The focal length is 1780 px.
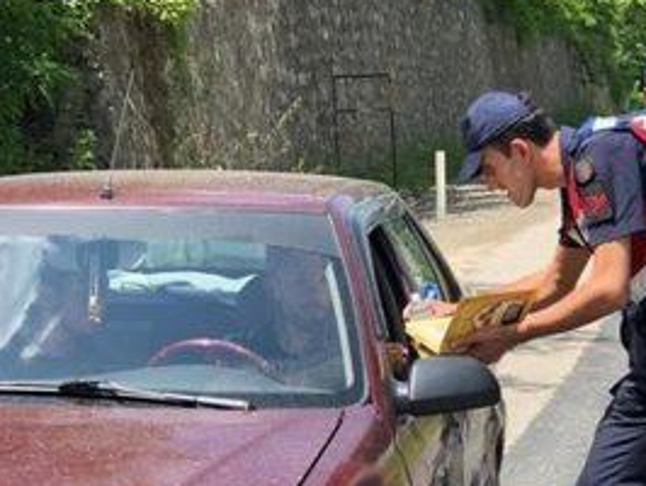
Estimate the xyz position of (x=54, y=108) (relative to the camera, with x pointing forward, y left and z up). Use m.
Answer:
(14.74, 2.17, 1.09)

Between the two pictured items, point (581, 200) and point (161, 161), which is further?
point (161, 161)

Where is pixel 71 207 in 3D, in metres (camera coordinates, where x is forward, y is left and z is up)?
(4.89, 0.68, 0.09)

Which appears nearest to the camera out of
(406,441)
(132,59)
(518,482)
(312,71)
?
(406,441)

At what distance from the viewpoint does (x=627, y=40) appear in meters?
73.2

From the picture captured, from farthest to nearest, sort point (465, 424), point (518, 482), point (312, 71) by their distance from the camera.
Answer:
1. point (312, 71)
2. point (518, 482)
3. point (465, 424)

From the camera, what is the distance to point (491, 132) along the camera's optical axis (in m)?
4.52

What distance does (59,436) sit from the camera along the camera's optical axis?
398 cm

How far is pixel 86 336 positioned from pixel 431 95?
103 ft

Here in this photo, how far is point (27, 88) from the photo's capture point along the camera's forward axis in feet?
40.0

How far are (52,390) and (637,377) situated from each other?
5.09 ft

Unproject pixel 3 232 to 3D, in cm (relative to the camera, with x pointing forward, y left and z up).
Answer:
(486, 85, 3)

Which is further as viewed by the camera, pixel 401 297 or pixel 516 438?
pixel 516 438

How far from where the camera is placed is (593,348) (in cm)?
1220

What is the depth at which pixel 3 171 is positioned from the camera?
1218 cm

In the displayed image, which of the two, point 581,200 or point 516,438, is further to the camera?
point 516,438

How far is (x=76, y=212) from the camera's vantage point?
4.87 m

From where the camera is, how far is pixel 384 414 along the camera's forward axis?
426cm

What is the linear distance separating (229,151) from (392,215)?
1489 cm

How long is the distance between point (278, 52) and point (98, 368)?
19767mm

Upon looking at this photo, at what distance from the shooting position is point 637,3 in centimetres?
7011

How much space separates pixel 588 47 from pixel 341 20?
34.6 m

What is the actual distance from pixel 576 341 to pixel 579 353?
24.2 inches
